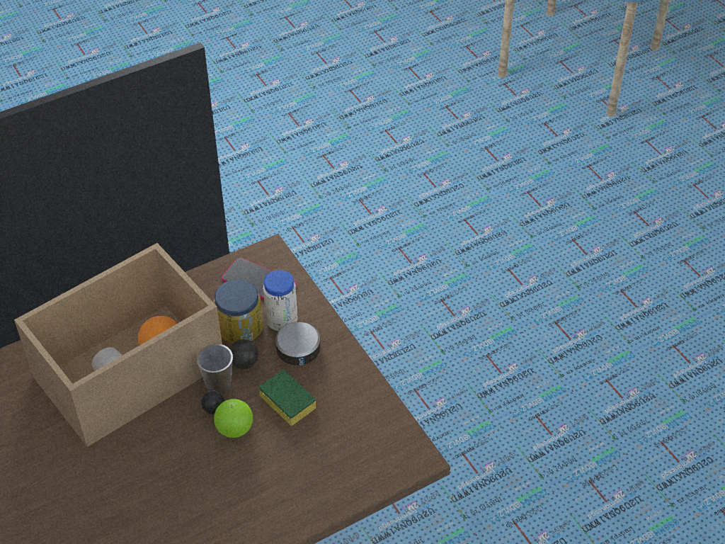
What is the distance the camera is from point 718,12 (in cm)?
425.4

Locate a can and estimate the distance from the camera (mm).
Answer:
(297, 343), 2341 mm

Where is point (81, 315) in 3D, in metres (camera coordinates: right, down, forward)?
(-0.522, 0.081, 2.300)

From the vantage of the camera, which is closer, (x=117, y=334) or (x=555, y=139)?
(x=117, y=334)

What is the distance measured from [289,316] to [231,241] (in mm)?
1206

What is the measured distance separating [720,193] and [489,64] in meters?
0.879

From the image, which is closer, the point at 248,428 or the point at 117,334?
the point at 248,428

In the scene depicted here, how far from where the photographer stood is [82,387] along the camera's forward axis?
6.951 feet

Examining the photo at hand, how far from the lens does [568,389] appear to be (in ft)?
10.479

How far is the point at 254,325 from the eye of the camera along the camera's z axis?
2.359 metres

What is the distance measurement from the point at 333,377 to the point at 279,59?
6.530ft

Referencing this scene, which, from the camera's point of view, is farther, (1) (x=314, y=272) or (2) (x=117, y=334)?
(1) (x=314, y=272)

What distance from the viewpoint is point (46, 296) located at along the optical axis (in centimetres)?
281.7

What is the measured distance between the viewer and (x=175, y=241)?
2.916 meters

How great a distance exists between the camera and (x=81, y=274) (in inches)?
111.32

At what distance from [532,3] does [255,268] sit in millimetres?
2162

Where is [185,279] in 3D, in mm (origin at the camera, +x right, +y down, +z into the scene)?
(-324, 14, 2270)

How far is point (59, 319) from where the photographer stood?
7.438 feet
